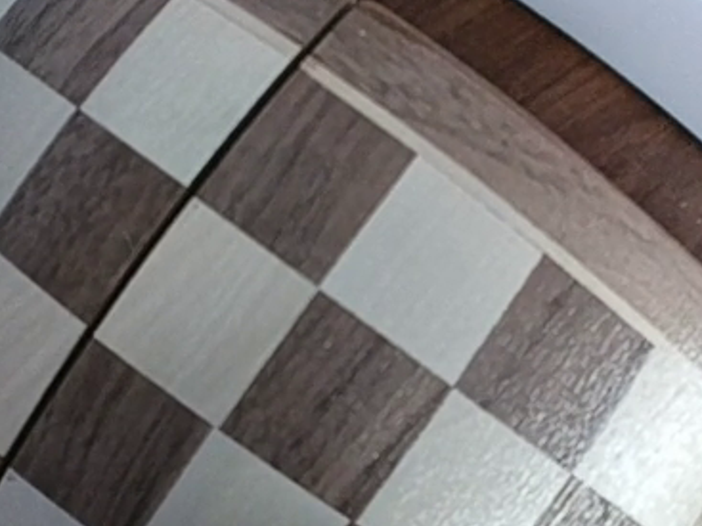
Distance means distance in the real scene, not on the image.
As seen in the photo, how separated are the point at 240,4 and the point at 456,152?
5.1 cm

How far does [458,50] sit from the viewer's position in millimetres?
148

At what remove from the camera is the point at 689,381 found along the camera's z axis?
0.386 feet

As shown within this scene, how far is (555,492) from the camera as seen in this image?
11.3cm

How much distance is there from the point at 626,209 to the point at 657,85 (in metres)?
0.04

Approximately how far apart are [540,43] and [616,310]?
0.07m

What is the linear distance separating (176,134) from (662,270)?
0.10 meters

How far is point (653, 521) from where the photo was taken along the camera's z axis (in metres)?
0.11

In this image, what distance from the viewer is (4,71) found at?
114mm

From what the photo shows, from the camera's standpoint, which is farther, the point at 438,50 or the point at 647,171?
the point at 647,171

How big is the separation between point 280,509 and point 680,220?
4.60 inches

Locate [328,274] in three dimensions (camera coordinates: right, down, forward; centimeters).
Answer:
(-0.4, 0.2, 11.4)

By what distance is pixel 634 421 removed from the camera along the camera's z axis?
116 mm

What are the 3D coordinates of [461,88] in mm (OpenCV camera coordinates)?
(21, -33, 119)

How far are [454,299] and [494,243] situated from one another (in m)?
0.01

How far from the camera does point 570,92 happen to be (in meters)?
0.15

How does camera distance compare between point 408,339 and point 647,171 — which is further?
point 647,171

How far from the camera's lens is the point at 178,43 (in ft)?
0.38

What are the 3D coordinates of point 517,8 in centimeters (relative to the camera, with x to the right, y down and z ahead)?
(4.1, -6.4, 15.0)

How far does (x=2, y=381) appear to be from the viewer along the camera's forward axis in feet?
0.35
